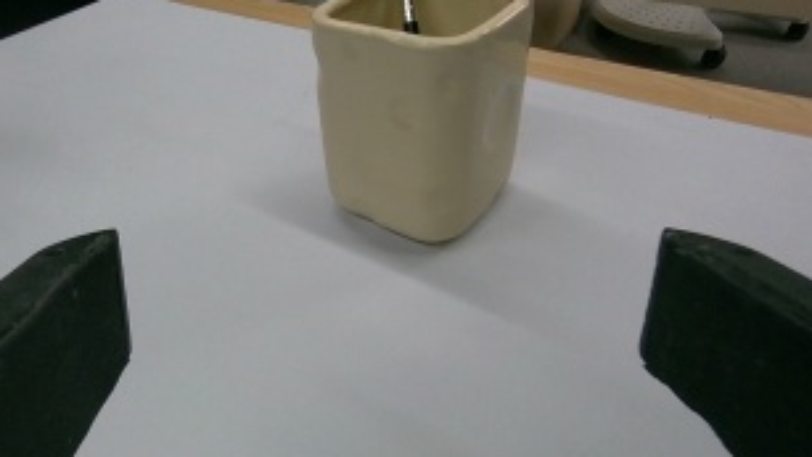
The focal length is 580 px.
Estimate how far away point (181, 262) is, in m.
0.289
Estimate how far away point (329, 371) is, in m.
0.231
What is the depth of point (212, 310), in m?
0.263
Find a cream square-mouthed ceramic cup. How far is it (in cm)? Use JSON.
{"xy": [421, 91], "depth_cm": 22.6}
